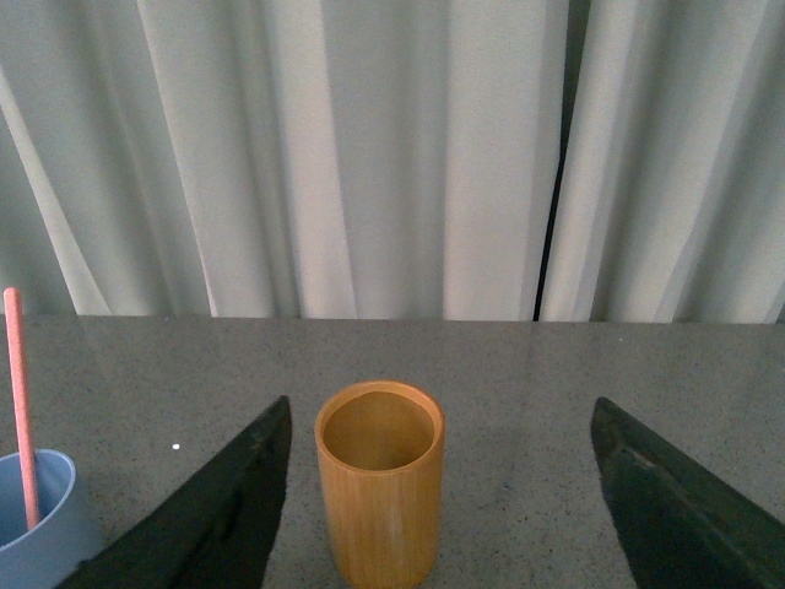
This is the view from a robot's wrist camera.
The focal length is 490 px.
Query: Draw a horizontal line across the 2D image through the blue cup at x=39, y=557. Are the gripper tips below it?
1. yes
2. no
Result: 2. no
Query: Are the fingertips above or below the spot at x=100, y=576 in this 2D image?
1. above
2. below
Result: 1. above
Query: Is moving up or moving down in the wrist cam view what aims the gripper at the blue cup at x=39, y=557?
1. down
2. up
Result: 1. down
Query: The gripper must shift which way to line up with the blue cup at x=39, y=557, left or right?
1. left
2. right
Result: 1. left
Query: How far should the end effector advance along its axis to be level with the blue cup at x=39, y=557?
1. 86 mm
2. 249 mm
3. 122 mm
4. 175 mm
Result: 1. 86 mm
